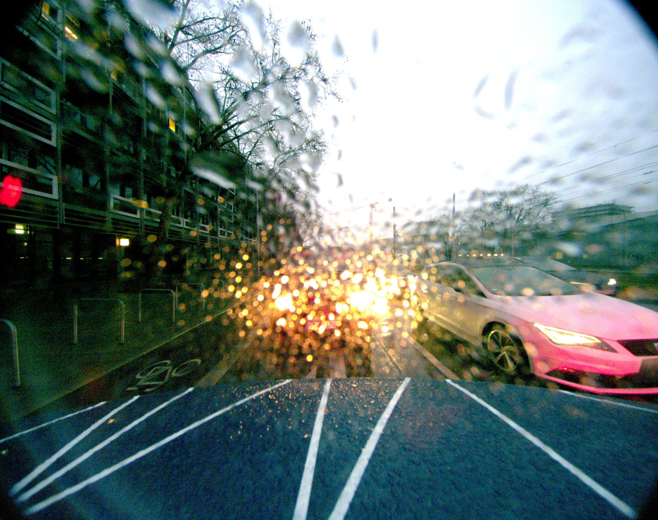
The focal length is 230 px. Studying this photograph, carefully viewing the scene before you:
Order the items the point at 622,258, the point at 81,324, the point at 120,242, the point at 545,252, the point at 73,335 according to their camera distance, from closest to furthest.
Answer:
1. the point at 73,335
2. the point at 81,324
3. the point at 120,242
4. the point at 622,258
5. the point at 545,252

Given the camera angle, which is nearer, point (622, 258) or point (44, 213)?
point (44, 213)

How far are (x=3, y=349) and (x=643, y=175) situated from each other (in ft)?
92.5

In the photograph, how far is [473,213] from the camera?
55.8 meters

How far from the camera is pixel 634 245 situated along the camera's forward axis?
3100cm

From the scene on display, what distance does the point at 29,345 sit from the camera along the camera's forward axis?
4646 mm

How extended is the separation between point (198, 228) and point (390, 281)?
2147cm

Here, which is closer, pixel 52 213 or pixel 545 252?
pixel 52 213

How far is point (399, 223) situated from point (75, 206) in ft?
112

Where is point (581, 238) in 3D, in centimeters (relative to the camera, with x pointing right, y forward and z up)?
(4099, 3775, 391)

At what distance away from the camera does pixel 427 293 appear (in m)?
5.03

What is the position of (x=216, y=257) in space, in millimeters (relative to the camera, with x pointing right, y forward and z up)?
(-15212, 30769, 685)

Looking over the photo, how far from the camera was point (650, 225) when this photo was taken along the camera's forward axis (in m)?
29.4

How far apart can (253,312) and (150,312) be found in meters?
3.38

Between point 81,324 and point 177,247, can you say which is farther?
point 177,247

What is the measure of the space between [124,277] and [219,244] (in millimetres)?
12596

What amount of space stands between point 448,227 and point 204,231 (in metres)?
68.1

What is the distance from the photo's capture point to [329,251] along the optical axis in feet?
17.9

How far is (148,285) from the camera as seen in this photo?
11.5m

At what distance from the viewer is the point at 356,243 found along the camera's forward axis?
6818cm

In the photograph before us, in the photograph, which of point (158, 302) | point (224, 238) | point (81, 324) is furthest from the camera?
point (224, 238)

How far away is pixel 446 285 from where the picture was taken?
181 inches

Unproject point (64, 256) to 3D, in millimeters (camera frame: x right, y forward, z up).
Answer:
(-18854, 16382, 400)
